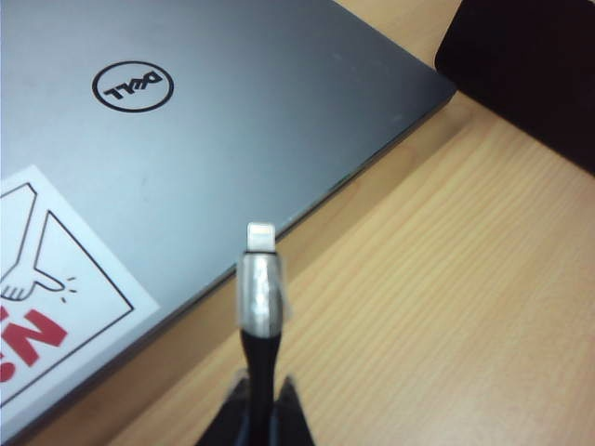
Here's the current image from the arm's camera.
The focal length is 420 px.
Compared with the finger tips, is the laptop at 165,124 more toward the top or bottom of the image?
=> top
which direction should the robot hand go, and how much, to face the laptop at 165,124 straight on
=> 6.3 centimetres left, 1.9 centimetres up
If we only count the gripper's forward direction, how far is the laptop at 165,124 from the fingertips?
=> 14.6 centimetres
